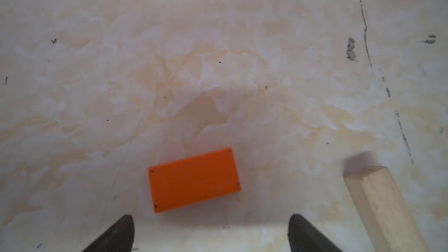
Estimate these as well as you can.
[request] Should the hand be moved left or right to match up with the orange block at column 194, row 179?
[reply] left
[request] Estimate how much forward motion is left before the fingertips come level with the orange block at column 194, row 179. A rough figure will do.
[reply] 0.03m
